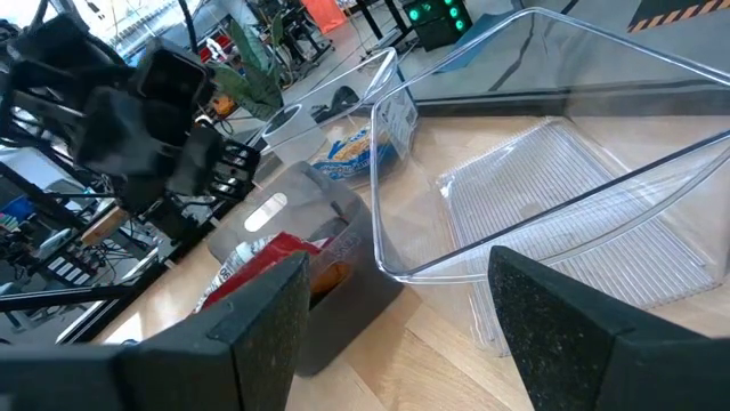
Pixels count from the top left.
I need to know which is nearer the camera, the point at (350,367) or the point at (222,323). Reply in plain English. Answer: Weighing the point at (350,367) against the point at (222,323) for camera distance, the nearer is the point at (222,323).
Tell me the distance from the viewpoint to the point at (662,138). (Unit: millimeters) Reply in plain English. Answer: The point at (662,138) is at a depth of 263 millimeters.
Which has the lower depth value, the point at (262,368) or the point at (259,204)? Reply in plain English. Answer: From the camera's viewpoint, the closer of the point at (262,368) and the point at (259,204) is the point at (262,368).
How far off is the point at (34,90) from whoever took this picture? (Unit: millimeters) Reply in plain English. Answer: The depth at the point at (34,90) is 259 millimeters.
From this vantage point, how far off is the point at (454,323)? (Unit: millimeters) Reply in plain English. Answer: Judging by eye, the point at (454,323) is 253 millimeters from the camera.
Kindly provide the distance between the point at (222,323) and the point at (662,138). (Unit: millimeters) Reply in plain English. Answer: In the real scene, the point at (222,323) and the point at (662,138) are separated by 316 millimeters, point to point.
